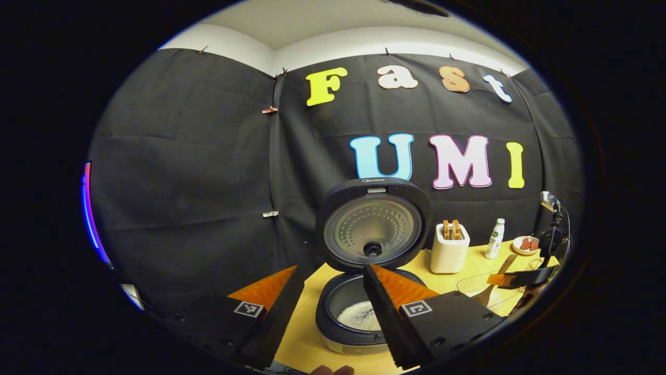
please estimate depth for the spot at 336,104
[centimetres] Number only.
85.0
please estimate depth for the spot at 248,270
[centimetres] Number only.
72.4
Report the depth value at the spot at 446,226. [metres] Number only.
0.490
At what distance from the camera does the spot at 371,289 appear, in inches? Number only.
4.2
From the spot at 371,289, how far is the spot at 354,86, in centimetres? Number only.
105.3
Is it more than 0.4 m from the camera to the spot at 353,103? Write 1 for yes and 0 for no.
1
